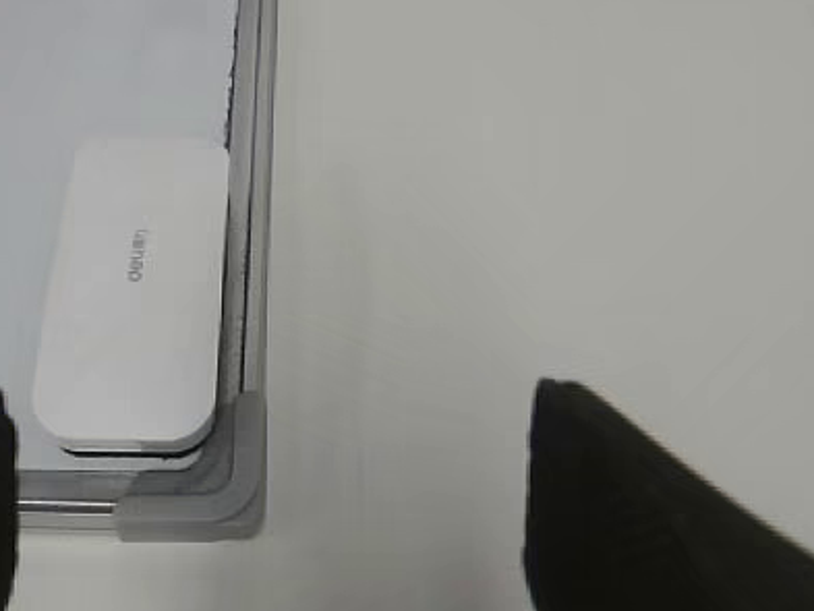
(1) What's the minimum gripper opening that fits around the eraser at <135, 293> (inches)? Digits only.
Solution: 2.4
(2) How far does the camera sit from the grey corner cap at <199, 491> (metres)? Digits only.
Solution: 0.329
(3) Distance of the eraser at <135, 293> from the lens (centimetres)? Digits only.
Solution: 35.4
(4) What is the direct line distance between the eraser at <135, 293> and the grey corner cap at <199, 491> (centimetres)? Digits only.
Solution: 7.2
